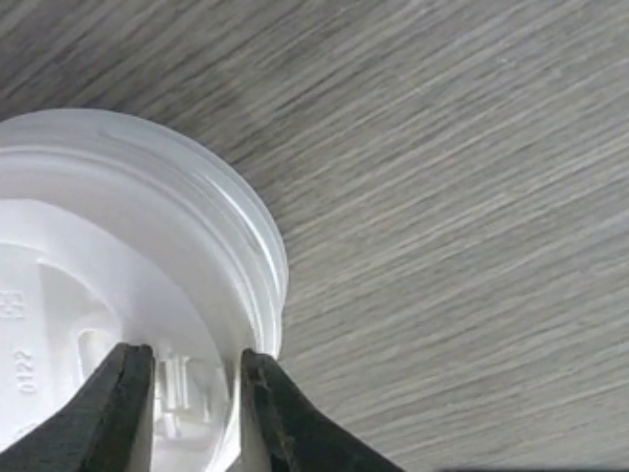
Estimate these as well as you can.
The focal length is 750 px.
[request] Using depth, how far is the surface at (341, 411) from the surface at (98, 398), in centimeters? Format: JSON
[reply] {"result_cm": 12}
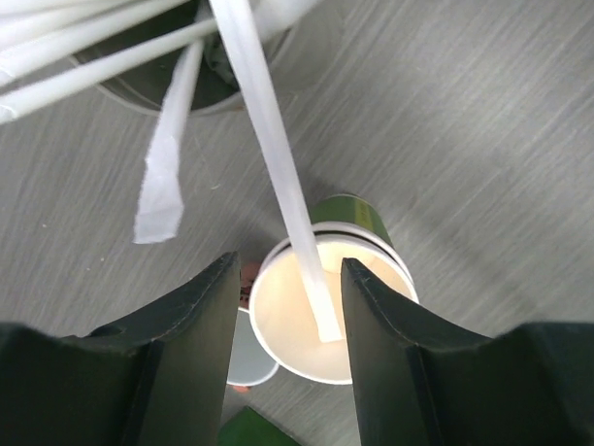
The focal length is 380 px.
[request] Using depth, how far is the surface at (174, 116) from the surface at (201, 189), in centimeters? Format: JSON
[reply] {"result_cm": 19}
